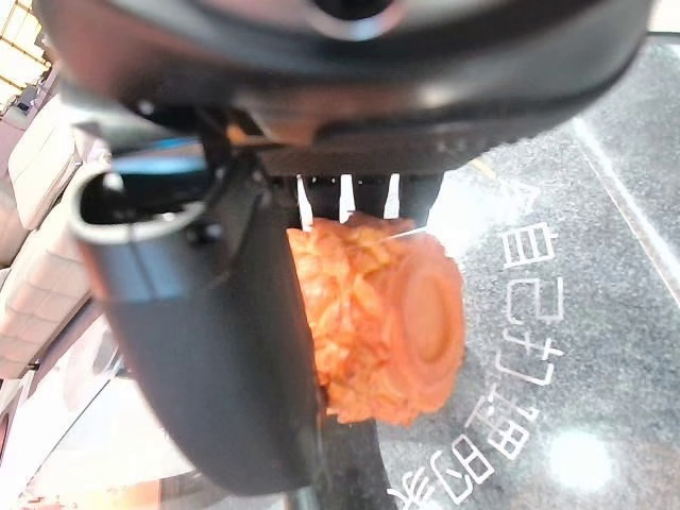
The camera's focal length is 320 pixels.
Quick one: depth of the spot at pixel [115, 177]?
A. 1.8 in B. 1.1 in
A
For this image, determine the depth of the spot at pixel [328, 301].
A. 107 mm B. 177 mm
A
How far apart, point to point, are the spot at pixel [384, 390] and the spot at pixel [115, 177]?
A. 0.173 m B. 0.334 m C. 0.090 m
C
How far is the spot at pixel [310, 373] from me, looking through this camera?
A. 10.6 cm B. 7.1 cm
B
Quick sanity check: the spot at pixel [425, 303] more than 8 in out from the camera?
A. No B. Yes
A
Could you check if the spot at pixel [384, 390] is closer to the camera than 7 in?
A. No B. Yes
B
